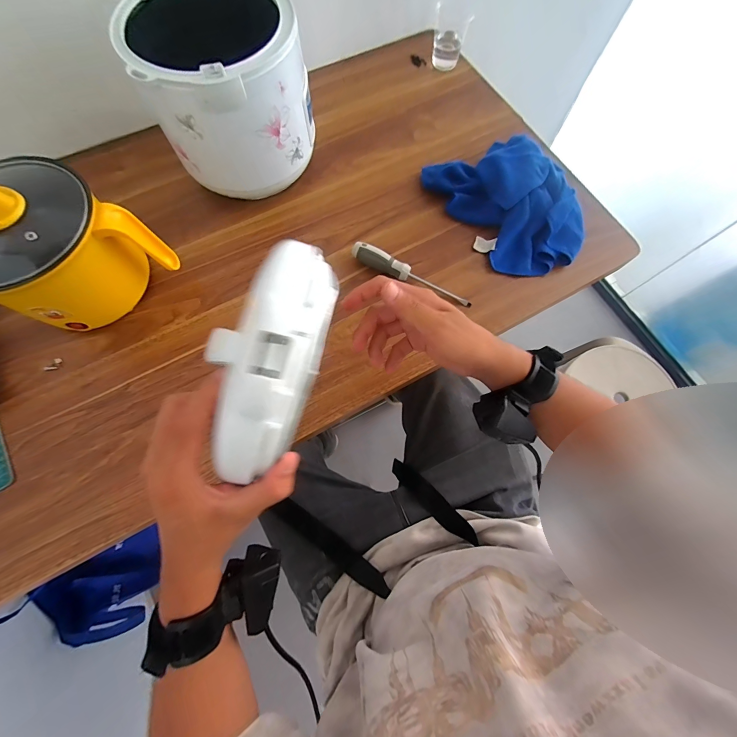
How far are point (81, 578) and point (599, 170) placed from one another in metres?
2.101

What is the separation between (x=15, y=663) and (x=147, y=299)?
28.80 inches

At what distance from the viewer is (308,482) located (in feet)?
1.862

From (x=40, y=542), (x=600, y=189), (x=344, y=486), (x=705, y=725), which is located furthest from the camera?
(x=600, y=189)

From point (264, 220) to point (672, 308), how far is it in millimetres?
1368

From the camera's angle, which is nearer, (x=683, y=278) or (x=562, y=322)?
(x=683, y=278)

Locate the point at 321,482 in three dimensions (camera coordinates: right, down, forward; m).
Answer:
(-0.083, 0.201, 0.568)

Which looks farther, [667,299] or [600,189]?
[600,189]

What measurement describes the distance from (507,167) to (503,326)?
0.762ft

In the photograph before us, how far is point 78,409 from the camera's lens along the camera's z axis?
0.417m

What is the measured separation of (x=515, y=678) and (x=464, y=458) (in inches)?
13.84

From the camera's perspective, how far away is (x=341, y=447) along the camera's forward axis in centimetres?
108.6

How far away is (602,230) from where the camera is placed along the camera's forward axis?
495 millimetres

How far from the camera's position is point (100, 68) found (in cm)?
49.1

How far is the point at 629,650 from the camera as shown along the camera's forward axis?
205 millimetres

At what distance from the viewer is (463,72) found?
25.01 inches

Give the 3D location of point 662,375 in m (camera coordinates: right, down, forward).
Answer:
(0.672, 0.015, 0.734)

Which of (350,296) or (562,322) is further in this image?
(562,322)

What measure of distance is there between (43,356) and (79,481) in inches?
7.06

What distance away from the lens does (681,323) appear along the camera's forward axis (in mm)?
1122

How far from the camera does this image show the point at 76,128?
521 mm

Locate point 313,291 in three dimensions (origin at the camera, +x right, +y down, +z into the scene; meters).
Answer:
(-0.036, -0.051, 0.213)

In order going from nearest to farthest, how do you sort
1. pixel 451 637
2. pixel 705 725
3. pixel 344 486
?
pixel 705 725 < pixel 451 637 < pixel 344 486
